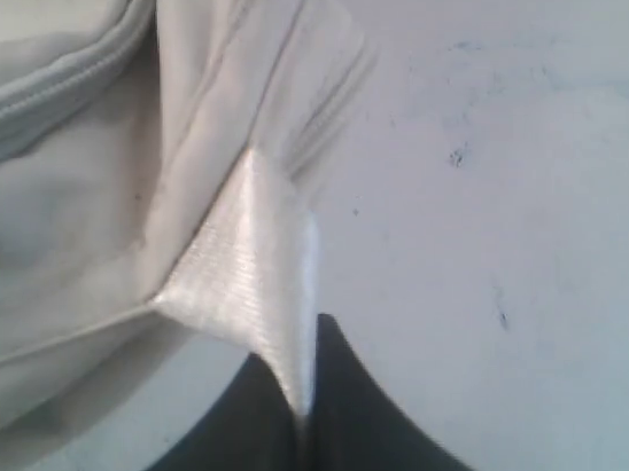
Measured in 3D, the distance from the spot at column 379, row 257 to the spot at column 44, row 21 is 0.176 meters.
Measured in 3D, the distance from the spot at column 7, row 240 to the spot at column 408, row 395 is 0.167 meters.
Measured in 3D, the distance from the spot at column 20, row 369 to the spot at column 186, row 89 is 0.124 meters.
The z-distance from the camera to the spot at column 470, row 298 is 0.228 meters.
The spot at column 379, row 257 sits 0.232 meters from the camera.
The depth at the spot at column 7, row 240 is 0.218 meters.
The z-distance from the camera to the spot at column 44, row 21 is 0.239 meters.
From where the picture was taken, the spot at column 186, row 89 is about 0.220 meters away.
